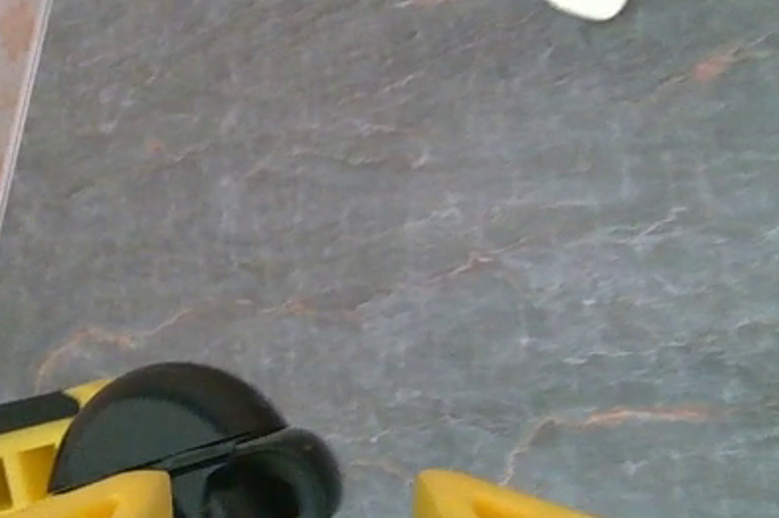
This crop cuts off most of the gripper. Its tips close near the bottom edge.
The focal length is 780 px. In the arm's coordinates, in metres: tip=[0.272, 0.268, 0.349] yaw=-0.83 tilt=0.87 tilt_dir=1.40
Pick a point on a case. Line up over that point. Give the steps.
Case: at (244, 495)
Where the gripper would land: (715, 403)
Gap right in the picture ≈ -0.027 m
Gap up in the picture ≈ -0.005 m
Picture right, in the arm's axes = (cos(yaw), sin(yaw)) = (cos(-0.83), sin(-0.83)) = (0.675, -0.738)
Picture up, in the arm's axes = (-sin(yaw), cos(yaw)) = (0.738, 0.675)
Move = gap right · picture right + gap up · picture up = -0.027 · (0.675, -0.738) + (-0.005) · (0.738, 0.675) = (-0.022, 0.017) m
Target = tip + move = (0.272, 0.268) + (-0.022, 0.017) = (0.250, 0.285) m
Length of the move = √((-0.022)² + 0.017²) = 0.028 m
Lined up before moving (within 0.02 m)? 0.028 ≥ 0.02, so no
